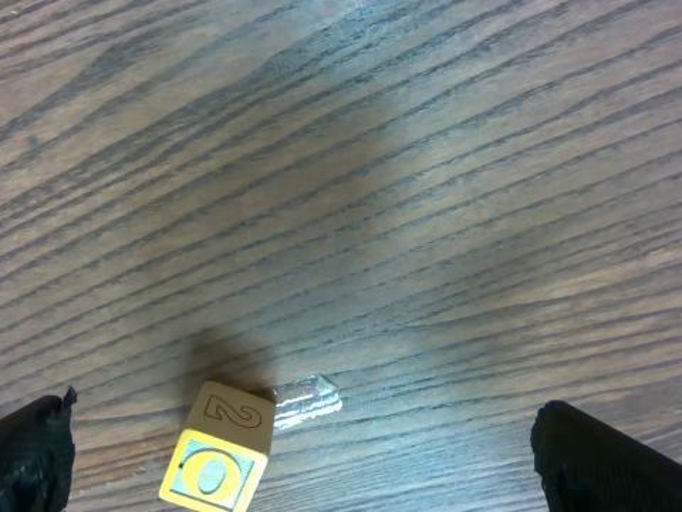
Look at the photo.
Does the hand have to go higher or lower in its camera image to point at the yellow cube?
down

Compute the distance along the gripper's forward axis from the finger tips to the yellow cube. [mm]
37 mm

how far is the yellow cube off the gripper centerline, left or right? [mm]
left: 31 mm

